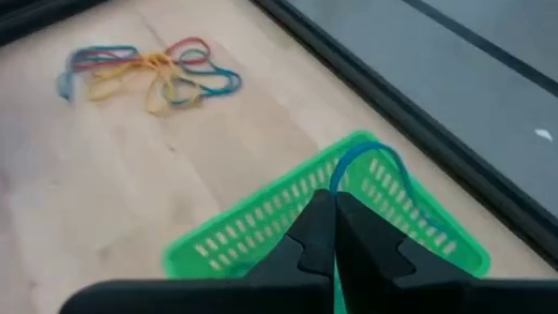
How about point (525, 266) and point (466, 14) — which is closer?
point (525, 266)

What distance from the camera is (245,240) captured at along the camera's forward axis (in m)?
0.241

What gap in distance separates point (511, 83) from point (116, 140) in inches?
60.71

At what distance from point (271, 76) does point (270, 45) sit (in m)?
0.046

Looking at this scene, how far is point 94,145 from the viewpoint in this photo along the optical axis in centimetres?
32.8

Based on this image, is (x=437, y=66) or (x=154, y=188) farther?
(x=437, y=66)

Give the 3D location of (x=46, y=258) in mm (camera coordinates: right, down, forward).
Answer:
(-175, 77, 276)

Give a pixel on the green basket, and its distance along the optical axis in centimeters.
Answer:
(281, 220), 24.8 centimeters

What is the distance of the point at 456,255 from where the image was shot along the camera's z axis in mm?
199

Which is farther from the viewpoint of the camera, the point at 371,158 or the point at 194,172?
the point at 194,172

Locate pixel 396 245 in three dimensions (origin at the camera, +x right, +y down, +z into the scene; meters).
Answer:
(0.024, 0.018, 0.069)

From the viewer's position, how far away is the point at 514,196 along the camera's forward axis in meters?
0.239

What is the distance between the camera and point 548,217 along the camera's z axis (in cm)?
22.7

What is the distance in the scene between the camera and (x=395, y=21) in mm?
1633

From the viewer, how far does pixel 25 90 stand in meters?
0.378

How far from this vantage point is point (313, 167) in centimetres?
23.0

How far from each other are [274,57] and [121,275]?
242 mm

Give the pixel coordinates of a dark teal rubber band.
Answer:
[357, 154]

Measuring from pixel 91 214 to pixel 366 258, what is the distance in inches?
11.01
